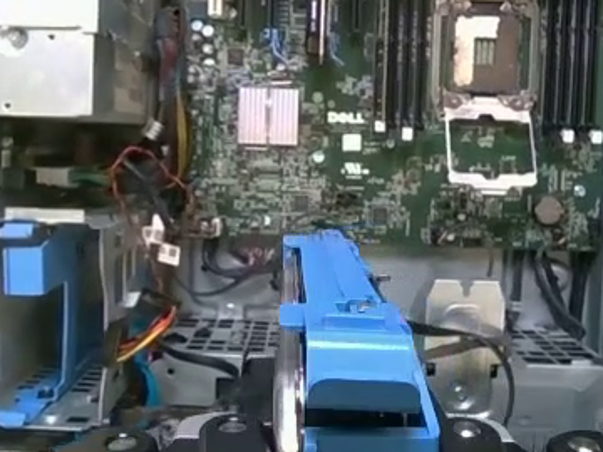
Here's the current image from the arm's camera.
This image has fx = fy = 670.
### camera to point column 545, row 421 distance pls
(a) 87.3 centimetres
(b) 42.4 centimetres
(b)

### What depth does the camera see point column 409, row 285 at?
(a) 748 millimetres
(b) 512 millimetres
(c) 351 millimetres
(b)

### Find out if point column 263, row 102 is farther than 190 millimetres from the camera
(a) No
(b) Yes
(b)

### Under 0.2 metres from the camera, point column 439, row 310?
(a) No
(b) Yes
(a)

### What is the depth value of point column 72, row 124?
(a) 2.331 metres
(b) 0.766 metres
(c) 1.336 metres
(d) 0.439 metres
(d)

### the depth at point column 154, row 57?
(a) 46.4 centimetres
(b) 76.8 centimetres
(a)

